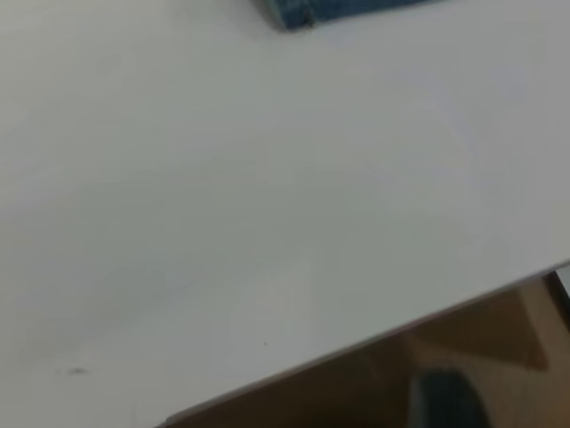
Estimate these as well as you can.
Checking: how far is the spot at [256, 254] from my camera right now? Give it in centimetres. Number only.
41.1
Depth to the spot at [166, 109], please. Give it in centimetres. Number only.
43.9
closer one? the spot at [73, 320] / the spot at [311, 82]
spot at [73, 320]
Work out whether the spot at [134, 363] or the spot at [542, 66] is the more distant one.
spot at [542, 66]
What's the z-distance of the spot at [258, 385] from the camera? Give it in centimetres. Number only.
38.9
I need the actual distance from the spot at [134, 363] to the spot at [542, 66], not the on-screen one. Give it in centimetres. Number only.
26.4
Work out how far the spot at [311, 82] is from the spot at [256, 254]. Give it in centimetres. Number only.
10.0
